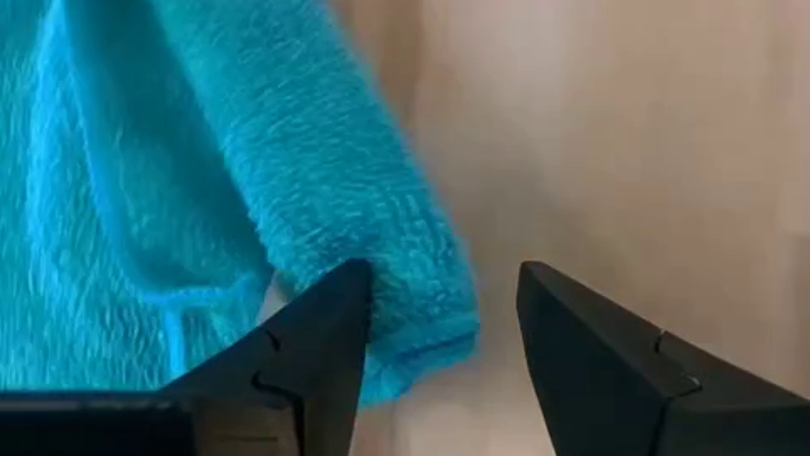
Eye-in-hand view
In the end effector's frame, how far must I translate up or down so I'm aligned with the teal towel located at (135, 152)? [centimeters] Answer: It's 2.1 cm up in the gripper's frame.
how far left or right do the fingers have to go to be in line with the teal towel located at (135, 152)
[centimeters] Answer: Roughly 7.3 cm left.
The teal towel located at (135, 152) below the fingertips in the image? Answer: No.
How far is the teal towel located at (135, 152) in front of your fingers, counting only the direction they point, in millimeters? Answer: 26 mm from the fingertips.
